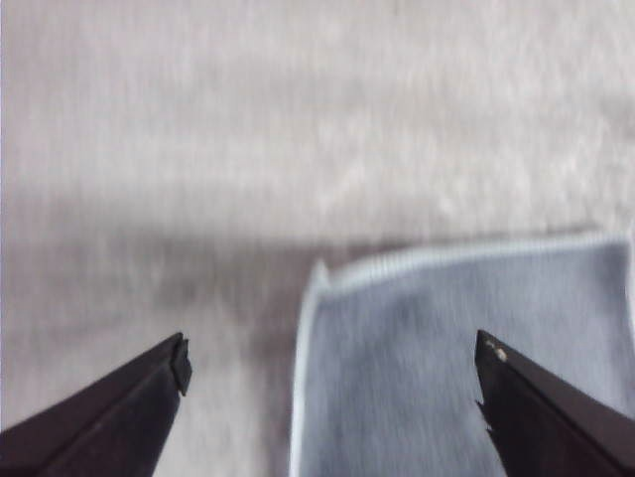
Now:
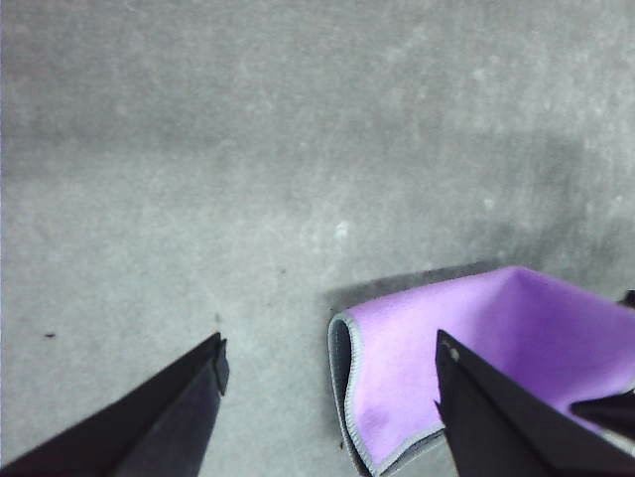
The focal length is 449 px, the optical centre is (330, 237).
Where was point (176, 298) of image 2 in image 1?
out of view
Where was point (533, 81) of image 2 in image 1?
[517, 203]
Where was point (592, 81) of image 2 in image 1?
[589, 192]
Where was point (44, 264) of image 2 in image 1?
out of view
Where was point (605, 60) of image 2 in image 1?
[596, 166]
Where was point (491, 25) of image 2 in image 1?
[448, 149]
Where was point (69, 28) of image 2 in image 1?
out of view
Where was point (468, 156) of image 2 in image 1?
[457, 307]
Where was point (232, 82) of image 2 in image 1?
[84, 270]
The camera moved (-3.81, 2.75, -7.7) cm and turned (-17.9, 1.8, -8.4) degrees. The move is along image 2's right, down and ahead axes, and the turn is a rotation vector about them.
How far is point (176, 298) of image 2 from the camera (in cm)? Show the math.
Same point in image 1: out of view, so can't triangulate
Depth by eye ≈ 22.5 cm
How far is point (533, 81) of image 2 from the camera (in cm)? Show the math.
Same point in image 1: (517, 203)
Lens distortion: small
Without the rotation = (517, 203) rotated by (17.9, -1.8, 8.4) degrees = (526, 85)
Shift in x = 526 - 533 = -7 px, too small to triangulate
Depth by eye ≈ 33.9 cm
